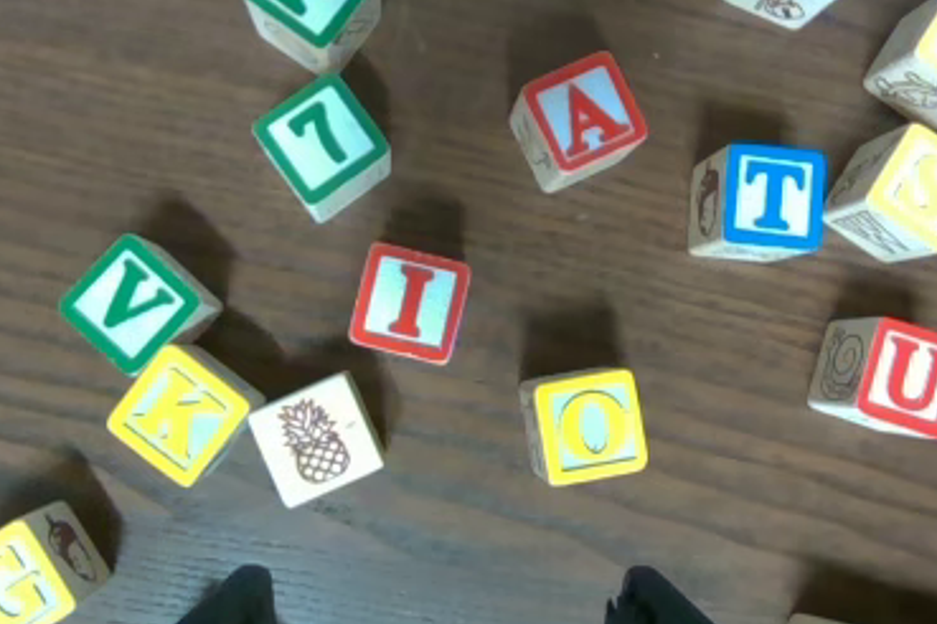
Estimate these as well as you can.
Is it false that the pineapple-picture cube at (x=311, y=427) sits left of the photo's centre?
No.
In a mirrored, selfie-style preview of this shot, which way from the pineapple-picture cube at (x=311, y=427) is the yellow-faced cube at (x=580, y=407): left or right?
Left.
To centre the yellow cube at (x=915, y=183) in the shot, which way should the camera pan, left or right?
Right.
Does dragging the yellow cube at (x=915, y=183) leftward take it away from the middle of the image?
No.
